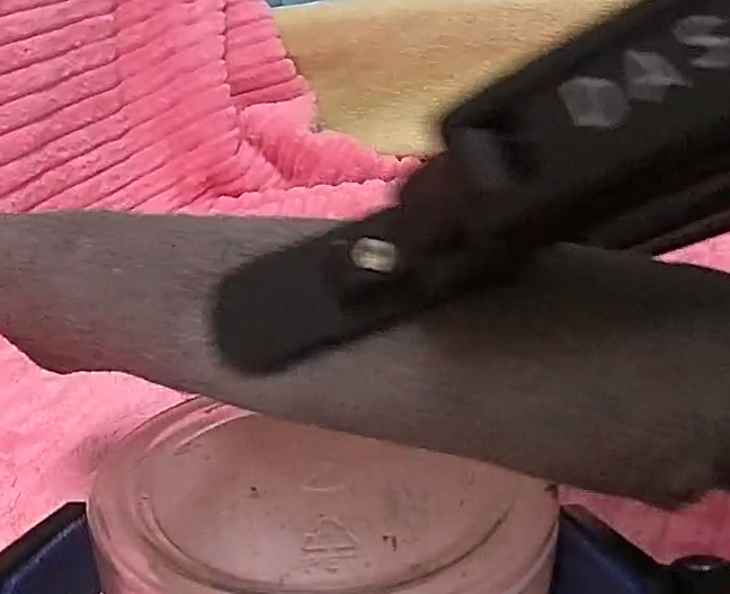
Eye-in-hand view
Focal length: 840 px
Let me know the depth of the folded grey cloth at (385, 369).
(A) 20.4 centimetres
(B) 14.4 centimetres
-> (B) 14.4 centimetres
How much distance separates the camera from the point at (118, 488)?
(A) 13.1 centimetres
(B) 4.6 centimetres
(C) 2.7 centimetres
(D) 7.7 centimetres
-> (A) 13.1 centimetres
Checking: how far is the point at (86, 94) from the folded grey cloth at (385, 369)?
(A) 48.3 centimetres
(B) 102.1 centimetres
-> (A) 48.3 centimetres
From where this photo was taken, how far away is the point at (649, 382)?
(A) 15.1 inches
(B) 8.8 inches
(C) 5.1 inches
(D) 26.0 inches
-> (C) 5.1 inches
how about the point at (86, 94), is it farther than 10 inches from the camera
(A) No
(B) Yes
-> (B) Yes
